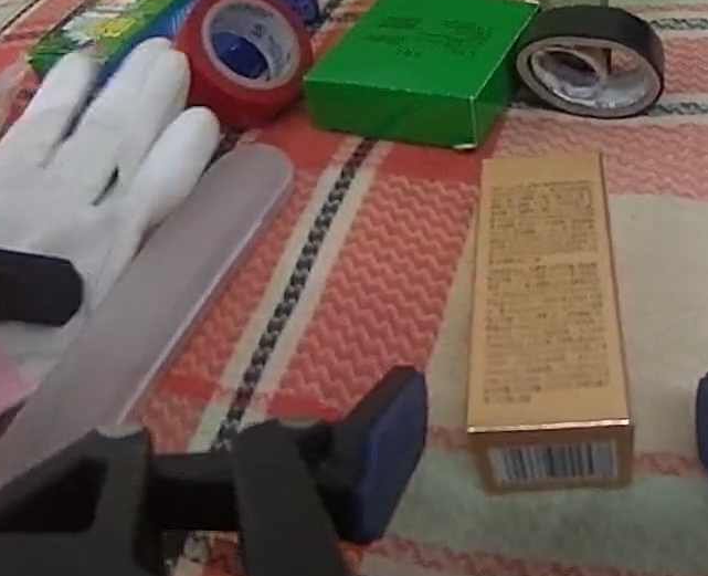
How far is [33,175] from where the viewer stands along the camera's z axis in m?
0.234

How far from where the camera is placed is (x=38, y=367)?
206 millimetres

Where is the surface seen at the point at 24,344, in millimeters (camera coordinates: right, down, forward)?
(-89, 17, 207)

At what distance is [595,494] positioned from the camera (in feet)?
0.516

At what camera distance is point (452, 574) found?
0.505 feet

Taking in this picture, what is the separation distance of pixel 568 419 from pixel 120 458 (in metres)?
0.085

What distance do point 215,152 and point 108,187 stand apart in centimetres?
4.6

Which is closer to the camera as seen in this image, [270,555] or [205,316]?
[270,555]

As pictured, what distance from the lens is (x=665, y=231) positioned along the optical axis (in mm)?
203

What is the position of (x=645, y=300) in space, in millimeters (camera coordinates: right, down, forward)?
(70, 4, 189)

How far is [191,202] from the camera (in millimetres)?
244

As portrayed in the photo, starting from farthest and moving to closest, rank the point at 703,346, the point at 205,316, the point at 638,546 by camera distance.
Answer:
the point at 205,316 → the point at 703,346 → the point at 638,546

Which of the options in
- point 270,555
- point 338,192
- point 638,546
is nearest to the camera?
point 270,555

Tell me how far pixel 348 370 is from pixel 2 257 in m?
0.089

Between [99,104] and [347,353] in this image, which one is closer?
[347,353]

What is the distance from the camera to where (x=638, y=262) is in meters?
0.198

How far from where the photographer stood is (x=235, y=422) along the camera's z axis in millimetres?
193

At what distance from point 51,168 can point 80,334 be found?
0.055m

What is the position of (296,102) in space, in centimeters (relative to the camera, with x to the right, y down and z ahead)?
(-2.1, -6.4, 28.5)

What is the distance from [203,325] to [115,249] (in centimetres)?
3.7

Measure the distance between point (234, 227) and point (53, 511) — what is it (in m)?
0.157

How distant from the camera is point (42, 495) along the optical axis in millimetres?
84

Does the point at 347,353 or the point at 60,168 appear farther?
the point at 60,168
